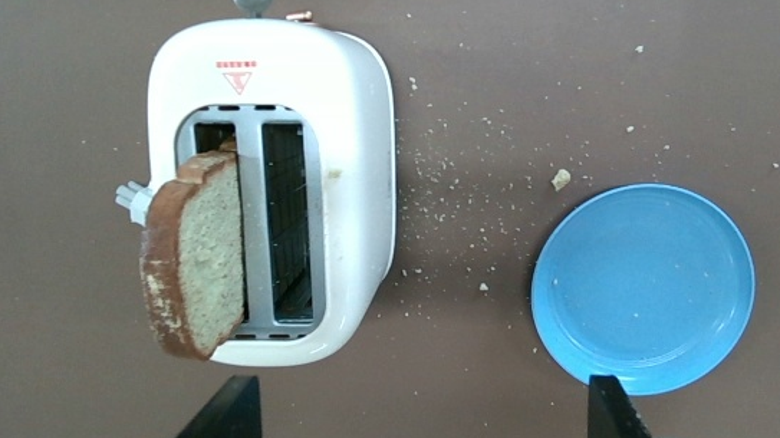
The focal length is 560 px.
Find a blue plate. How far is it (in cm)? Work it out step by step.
Pixel: (644, 296)
Edges: (532, 289), (753, 289)
Apparent size = 753 - 532 = 221 px
Actual size ≈ 19.7 cm
Depth = focal length * actual size / apparent size = 560 * 19.7 / 221 = 49.9 cm
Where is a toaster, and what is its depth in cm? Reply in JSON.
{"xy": [299, 91], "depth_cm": 32.8}
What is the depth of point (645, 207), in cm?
49.4
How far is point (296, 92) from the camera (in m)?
0.33
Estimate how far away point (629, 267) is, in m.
0.51
